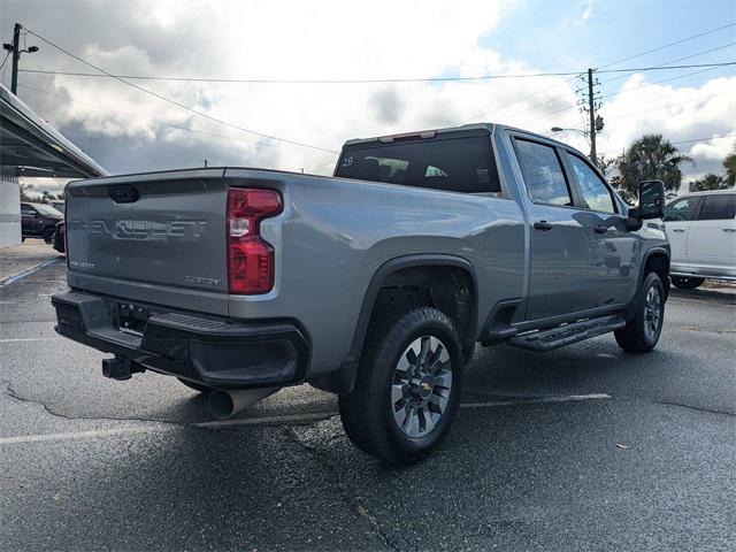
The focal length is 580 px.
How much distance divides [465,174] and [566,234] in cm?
94

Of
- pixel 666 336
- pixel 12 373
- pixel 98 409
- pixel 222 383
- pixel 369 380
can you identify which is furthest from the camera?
pixel 666 336

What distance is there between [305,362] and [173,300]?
29.0 inches

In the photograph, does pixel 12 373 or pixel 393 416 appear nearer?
pixel 393 416

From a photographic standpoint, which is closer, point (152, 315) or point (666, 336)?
point (152, 315)

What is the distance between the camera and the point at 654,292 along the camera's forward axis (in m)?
6.23

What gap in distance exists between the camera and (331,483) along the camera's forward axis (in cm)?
307

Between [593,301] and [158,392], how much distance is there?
147 inches

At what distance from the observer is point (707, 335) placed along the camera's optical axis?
7.26 meters

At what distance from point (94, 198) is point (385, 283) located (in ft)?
5.89

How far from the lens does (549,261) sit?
4.33 m

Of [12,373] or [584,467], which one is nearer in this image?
[584,467]

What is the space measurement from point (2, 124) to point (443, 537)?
15.9 m

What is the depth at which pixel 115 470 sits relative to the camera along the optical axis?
3.18 metres

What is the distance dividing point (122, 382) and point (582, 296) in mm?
3860

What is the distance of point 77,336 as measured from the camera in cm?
339

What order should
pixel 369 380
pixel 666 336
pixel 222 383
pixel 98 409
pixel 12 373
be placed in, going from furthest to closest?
pixel 666 336
pixel 12 373
pixel 98 409
pixel 369 380
pixel 222 383

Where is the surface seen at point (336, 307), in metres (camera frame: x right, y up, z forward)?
(-0.15, -0.15, 2.79)

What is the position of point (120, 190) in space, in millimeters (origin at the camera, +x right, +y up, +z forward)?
(-1340, 463, 3154)

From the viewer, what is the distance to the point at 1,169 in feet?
71.1

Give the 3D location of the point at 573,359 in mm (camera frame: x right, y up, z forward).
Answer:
(2112, -858, 6000)

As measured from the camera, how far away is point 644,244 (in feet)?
19.2

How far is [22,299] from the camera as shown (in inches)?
382
